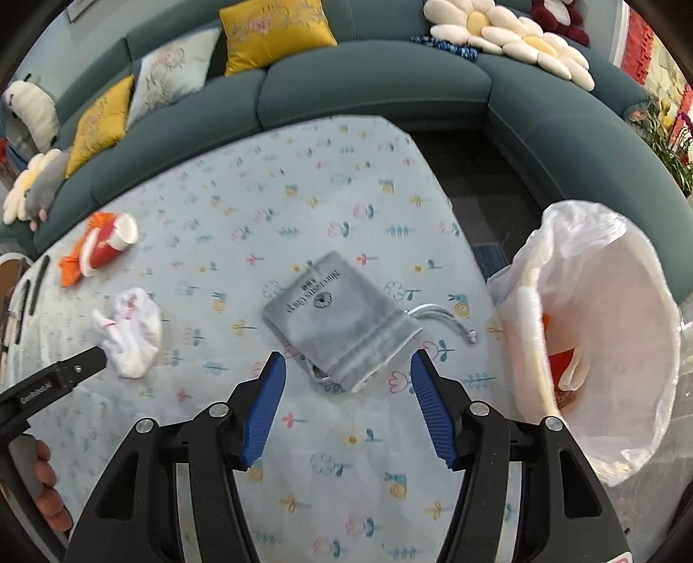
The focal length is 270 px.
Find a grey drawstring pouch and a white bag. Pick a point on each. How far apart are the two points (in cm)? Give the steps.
Grey drawstring pouch: pixel (342, 321), depth: about 19.3 cm
White bag: pixel (130, 331), depth: about 19.2 cm
Gap across the image: about 20.5 cm
Depth gap = 19.3 - 19.2 = 0.1 cm
Total distance = sqrt(gap across the image^2 + depth gap^2) = sqrt(20.5^2 + 0.1^2) = 20.5 cm
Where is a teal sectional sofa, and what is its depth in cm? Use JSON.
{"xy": [368, 87], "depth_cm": 56.1}
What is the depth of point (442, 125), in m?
0.691
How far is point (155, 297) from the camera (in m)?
0.225
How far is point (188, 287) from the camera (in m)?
0.224
